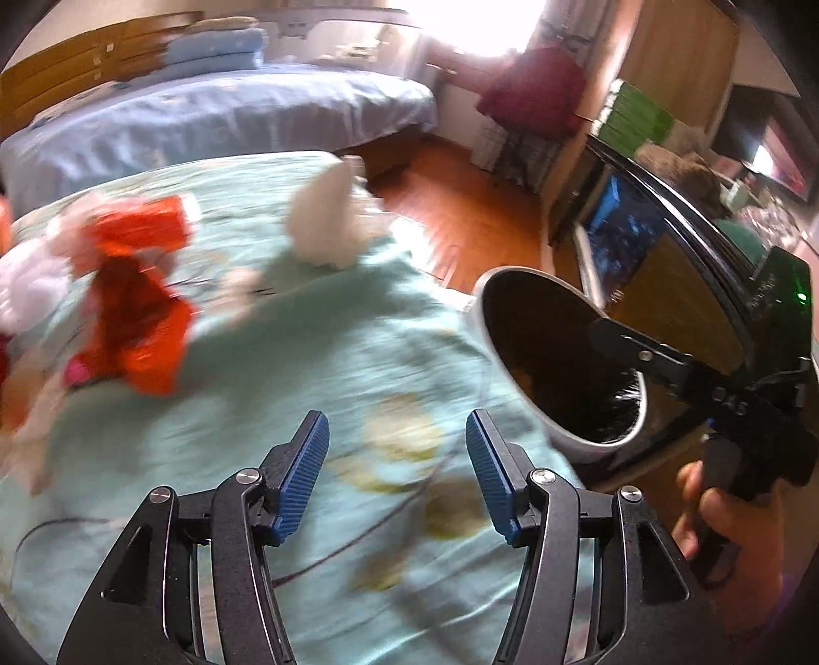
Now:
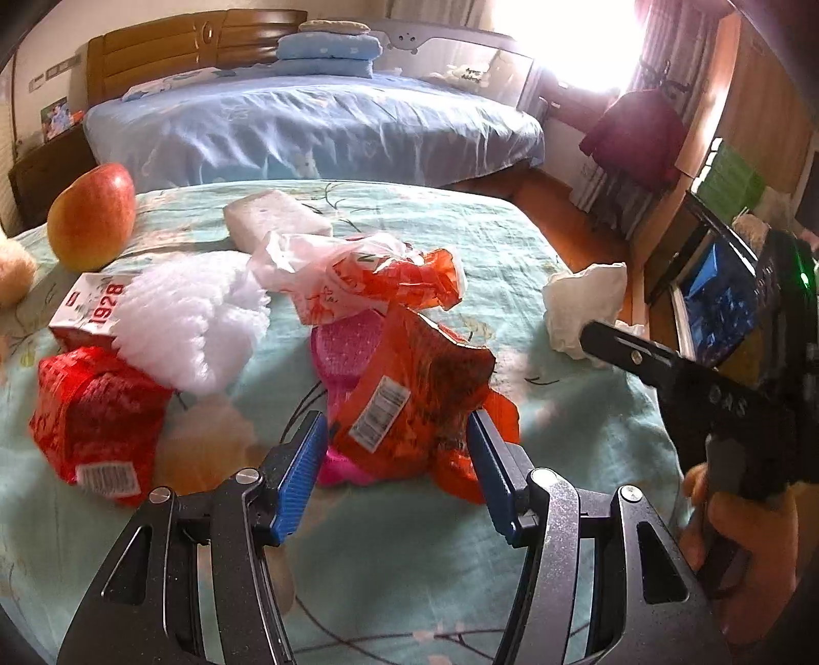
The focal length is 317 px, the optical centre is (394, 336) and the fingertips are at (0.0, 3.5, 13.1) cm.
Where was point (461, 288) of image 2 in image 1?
[189, 224]
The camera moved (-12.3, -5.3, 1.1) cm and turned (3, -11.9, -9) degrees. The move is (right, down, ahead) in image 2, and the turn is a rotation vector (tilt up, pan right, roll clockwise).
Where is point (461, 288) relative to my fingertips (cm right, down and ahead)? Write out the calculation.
In image 1: (189, 224)
Lens distortion: too large to triangulate
Estimated depth ~ 18.1 cm
Right of the camera ~ 4.0 cm
Down from the camera ~ -2.8 cm
From the fingertips = (right, down, depth) - fingertips = (4.0, -2.8, 18.1) - (0.0, 3.5, 13.1) = (4.0, -6.3, 5.0) cm
Between the fingers? no
